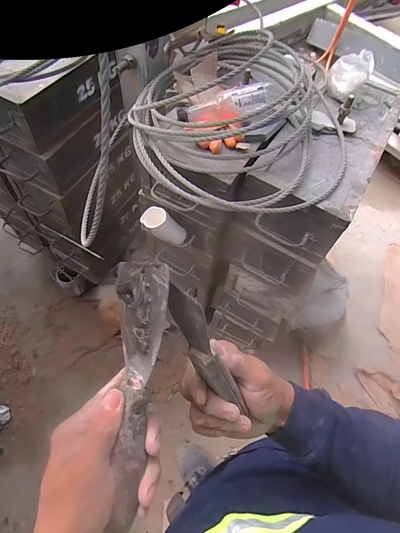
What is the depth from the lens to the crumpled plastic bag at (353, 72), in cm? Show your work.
Edge pixels: (370, 50), (329, 94)
Actual size across the view ~ 12.9 cm
Apparent size = sqrt((370 - 329)**2 + (94 - 50)**2) = 60 px
Focal length ~ 330 px
Distance from the camera = focal length * actual size / apparent size = 330 * 12.9 / 60 = 71.0 cm
